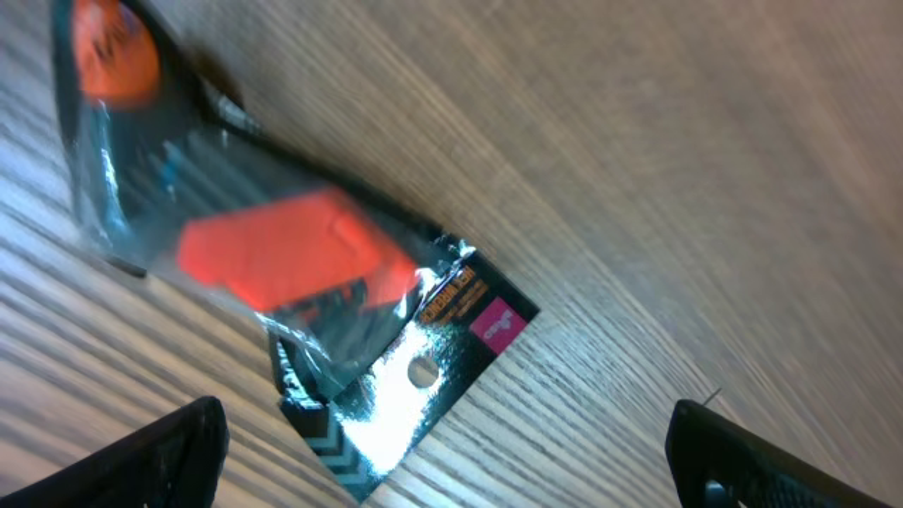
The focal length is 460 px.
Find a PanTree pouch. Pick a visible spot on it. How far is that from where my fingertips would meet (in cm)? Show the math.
Where the fingertips would meet: at (446, 420), depth ≈ 9.5 cm
PanTree pouch: at (208, 210), depth ≈ 10.5 cm
Ahead = object depth - fingertip depth = 10.5 - 9.5 = 1.0 cm
Right of the fingertips ≈ -5.5 cm
Down from the fingertips ≈ -4.4 cm
Distance = sqrt(ahead^2 + right^2 + down^2) = sqrt(1.0^2 + (-5.5)^2 + (-4.4)^2) = 7.1 cm
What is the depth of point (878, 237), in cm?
17.8
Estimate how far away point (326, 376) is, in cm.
14.1
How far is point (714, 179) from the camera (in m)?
0.16
